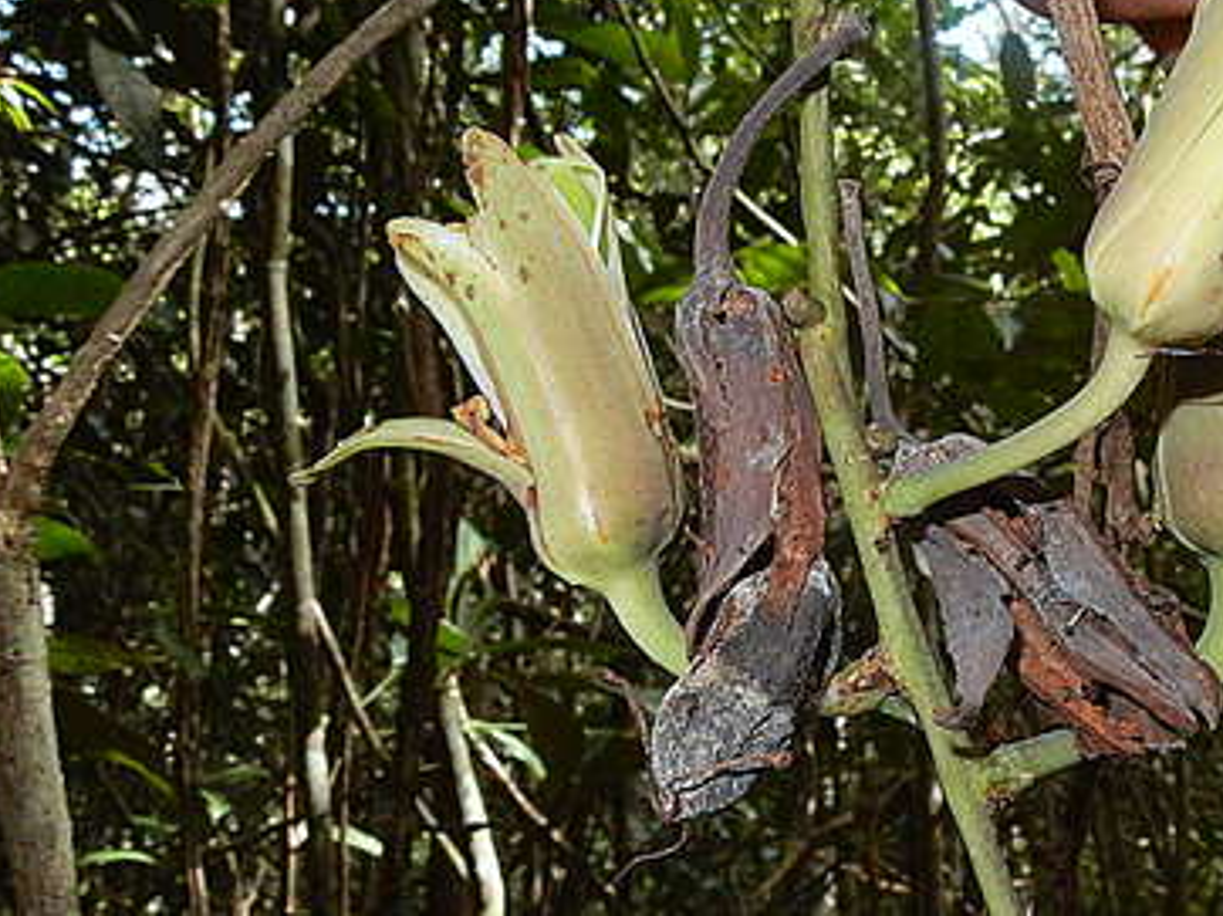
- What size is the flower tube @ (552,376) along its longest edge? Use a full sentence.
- End to end, the flower tube @ (552,376) spans about 2.5 inches.
